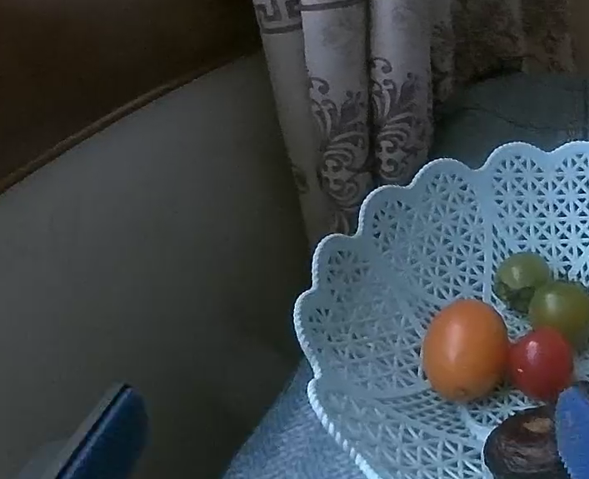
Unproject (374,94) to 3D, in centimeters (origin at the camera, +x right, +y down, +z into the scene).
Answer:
(4.5, -8.3, 28.4)

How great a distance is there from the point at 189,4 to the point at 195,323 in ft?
0.631

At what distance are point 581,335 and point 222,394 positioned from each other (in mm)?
227

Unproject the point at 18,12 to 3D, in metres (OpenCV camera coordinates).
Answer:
(-0.130, -0.104, 0.196)

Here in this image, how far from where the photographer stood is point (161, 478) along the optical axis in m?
0.286

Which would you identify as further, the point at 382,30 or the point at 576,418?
the point at 382,30

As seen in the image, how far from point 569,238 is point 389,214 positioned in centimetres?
9.8

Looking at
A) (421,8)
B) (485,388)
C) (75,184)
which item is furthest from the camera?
(421,8)

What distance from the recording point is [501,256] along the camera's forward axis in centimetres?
25.0

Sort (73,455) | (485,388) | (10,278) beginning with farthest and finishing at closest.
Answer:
(10,278)
(485,388)
(73,455)

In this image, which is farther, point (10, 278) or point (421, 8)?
point (421, 8)

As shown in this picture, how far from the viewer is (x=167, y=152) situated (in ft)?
0.935

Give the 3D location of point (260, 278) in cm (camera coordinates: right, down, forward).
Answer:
(-2.3, 2.7, 35.0)

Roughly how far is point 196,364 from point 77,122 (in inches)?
6.32

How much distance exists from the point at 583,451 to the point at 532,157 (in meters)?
0.196

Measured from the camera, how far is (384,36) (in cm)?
26.3

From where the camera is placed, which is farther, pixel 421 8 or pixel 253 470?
pixel 421 8

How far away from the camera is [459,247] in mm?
249

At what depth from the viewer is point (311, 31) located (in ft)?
0.842

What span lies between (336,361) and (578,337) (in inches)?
4.06

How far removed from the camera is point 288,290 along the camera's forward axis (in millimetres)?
372

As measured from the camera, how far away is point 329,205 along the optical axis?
318 mm

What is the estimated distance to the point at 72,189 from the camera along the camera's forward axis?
0.238 metres
